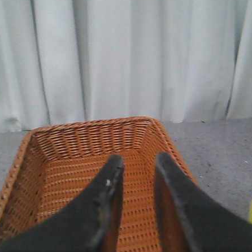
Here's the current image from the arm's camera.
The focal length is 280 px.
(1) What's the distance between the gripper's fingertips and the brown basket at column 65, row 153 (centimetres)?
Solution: 42.4
